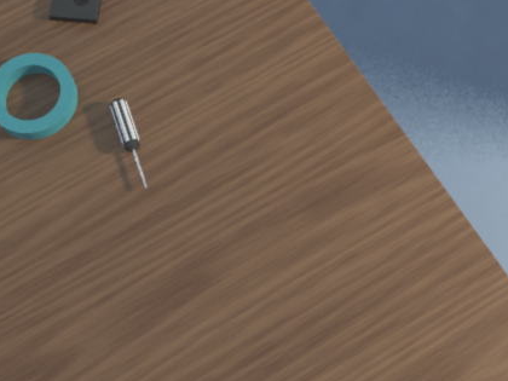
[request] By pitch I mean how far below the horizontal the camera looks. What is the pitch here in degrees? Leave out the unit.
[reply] 75
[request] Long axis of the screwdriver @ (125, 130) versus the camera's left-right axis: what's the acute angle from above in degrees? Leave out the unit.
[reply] 69
